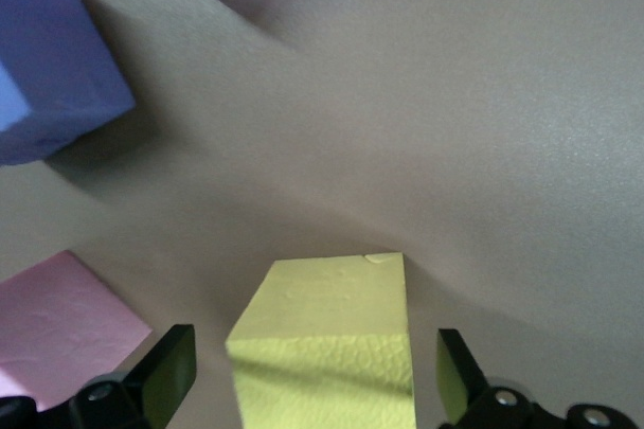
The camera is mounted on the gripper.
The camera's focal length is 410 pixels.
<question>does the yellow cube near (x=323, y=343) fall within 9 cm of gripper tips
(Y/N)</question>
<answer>Y</answer>
